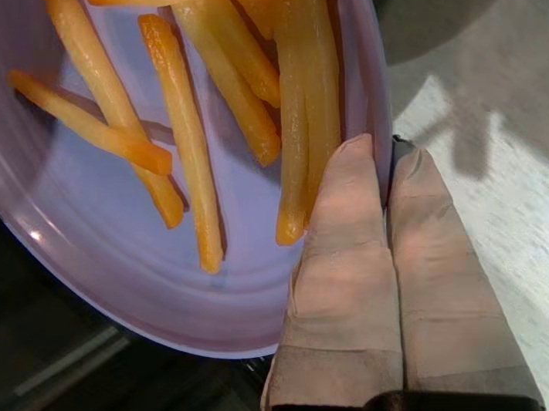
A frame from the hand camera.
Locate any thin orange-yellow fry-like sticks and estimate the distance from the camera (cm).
(181, 105), 16.2 cm

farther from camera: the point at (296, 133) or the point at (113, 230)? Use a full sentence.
Depth comparison of the point at (296, 133) and the point at (113, 230): the farther is the point at (113, 230).

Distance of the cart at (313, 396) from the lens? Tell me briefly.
I can't see the cart here.

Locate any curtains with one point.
This photo doesn't show any curtains.

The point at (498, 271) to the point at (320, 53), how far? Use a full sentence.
Taking depth into account, the point at (498, 271) and the point at (320, 53) are 16.4 cm apart.

